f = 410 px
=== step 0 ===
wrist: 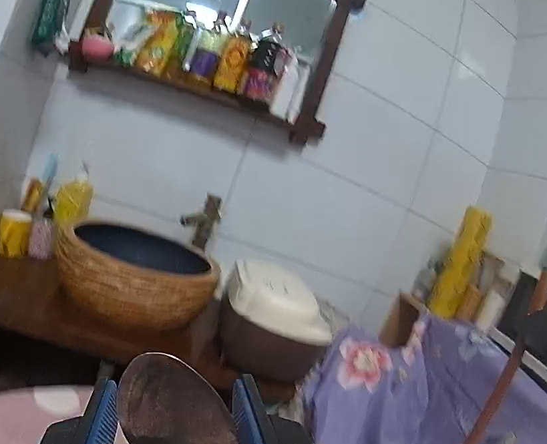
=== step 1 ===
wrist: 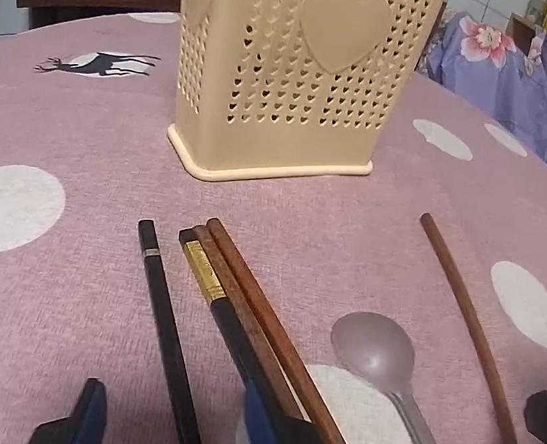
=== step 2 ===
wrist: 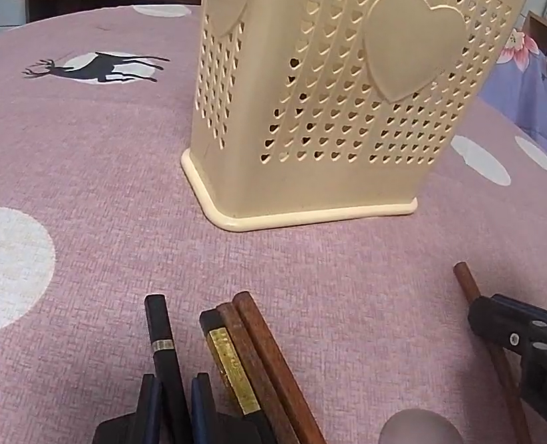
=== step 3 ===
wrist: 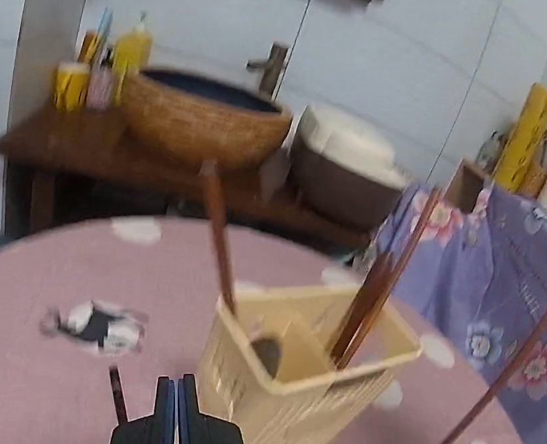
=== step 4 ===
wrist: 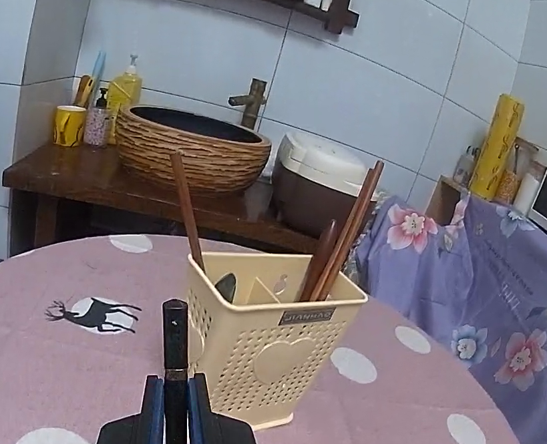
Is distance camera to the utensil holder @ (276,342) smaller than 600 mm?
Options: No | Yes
Yes
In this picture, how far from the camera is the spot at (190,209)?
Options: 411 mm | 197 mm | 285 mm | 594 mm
285 mm
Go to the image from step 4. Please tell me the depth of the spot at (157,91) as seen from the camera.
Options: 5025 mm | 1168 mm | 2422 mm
1168 mm
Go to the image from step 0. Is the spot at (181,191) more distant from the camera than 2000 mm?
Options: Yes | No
No
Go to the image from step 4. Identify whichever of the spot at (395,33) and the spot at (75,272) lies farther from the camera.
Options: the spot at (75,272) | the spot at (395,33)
the spot at (395,33)
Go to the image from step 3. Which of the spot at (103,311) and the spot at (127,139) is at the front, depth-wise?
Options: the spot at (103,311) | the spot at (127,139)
the spot at (103,311)
